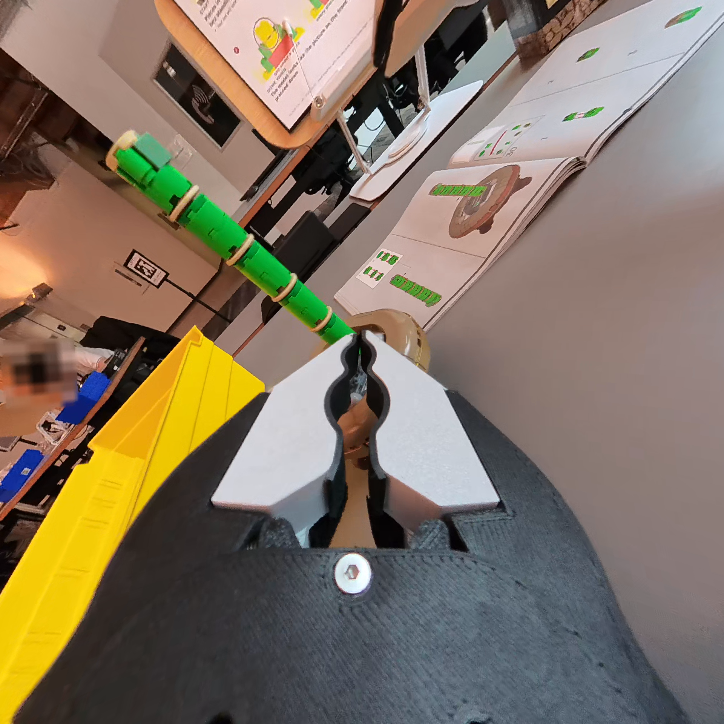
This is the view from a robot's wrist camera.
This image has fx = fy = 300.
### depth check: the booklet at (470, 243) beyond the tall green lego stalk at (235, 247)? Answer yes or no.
yes

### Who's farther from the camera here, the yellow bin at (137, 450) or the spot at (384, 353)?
the yellow bin at (137, 450)

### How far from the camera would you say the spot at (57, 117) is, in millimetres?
around 4730 millimetres

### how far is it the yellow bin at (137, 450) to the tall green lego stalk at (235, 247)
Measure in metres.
around 0.377 metres

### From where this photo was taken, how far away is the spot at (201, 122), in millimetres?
around 3398 millimetres

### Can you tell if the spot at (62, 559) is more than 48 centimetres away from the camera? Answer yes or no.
no

